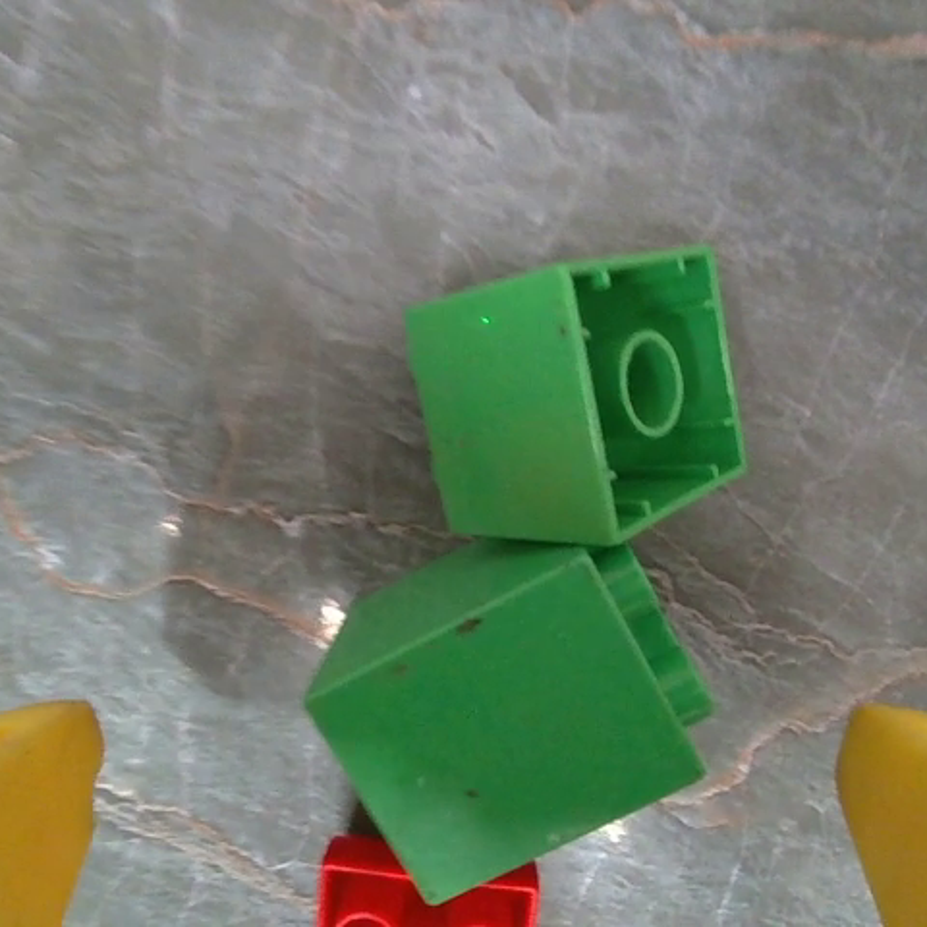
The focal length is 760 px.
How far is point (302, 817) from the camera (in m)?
0.13
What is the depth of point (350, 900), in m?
0.11
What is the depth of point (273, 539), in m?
0.12
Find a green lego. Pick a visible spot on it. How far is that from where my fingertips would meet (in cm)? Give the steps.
Where the fingertips would meet: at (474, 741), depth ≈ 9.3 cm
Green lego: at (576, 381), depth ≈ 8.2 cm
Forward = object depth - fingertip depth = 8.2 - 9.3 = -1.1 cm
Right of the fingertips ≈ 1.1 cm
Down from the fingertips ≈ -4.3 cm
Distance = sqrt(forward^2 + right^2 + down^2) = sqrt((-1.1)^2 + 1.1^2 + (-4.3)^2) = 4.6 cm
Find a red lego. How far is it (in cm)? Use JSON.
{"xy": [367, 887], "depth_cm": 10.9}
